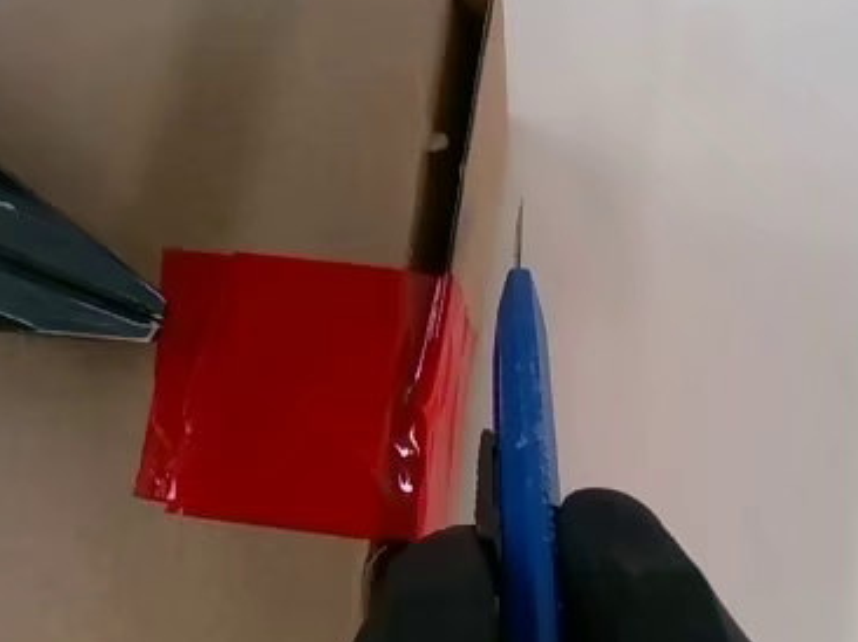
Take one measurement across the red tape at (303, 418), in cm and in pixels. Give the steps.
Physical span ≈ 4.2 cm
Edge pixels: (289, 531), (323, 261)
Apparent span = √((323 − 289)² + (531 − 261)²) = 272 px
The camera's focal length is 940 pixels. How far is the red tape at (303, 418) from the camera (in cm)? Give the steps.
Distance = focal length × physical span / apparent span = 940 × 4.2 / 272 = 14.5 cm
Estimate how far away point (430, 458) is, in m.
0.143
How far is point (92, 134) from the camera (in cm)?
15.9
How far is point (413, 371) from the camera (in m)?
0.142
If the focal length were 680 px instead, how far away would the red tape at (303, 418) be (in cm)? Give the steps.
Distance = focal length × physical span / apparent span = 680 × 4.2 / 272 = 10.5 cm
